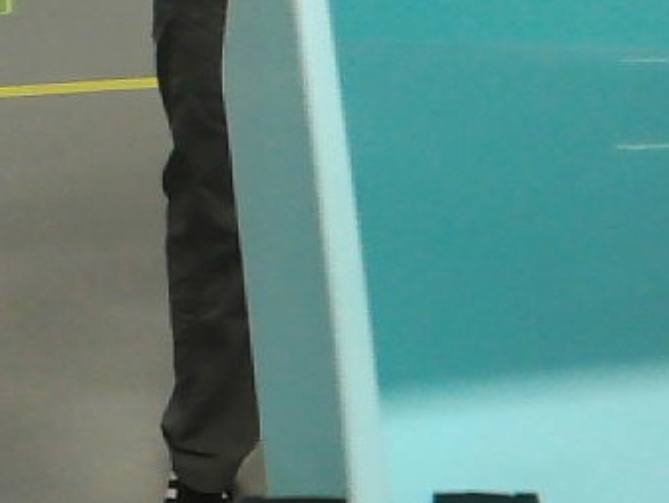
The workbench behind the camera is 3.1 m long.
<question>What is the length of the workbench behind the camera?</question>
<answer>The workbench is 3.1 m long.</answer>
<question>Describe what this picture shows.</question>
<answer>A close view of a smooth teal surface with a pale raised edge, beside a person's dark-trousered leg standing on a grey floor with a yellow line.</answer>
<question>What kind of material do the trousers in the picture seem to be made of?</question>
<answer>They seem to be made of woven fabric.</answer>
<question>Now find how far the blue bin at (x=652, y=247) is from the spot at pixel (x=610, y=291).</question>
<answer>About 0.016 m.</answer>
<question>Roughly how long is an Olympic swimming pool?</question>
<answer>50 metres</answer>
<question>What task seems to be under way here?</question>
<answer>No clear task can be made out, though the camera may be reaching into or over an empty teal container.</answer>
